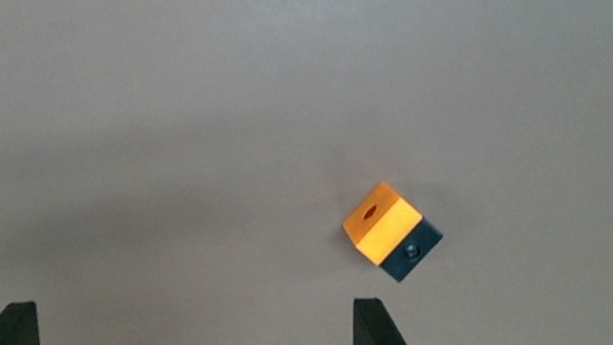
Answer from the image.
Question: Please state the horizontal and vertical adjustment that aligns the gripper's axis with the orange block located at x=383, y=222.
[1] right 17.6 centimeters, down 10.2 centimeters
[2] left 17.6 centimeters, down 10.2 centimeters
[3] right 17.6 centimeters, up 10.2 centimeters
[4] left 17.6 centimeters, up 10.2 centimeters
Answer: 1

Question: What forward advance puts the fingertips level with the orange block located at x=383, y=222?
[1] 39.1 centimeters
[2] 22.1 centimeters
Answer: 1

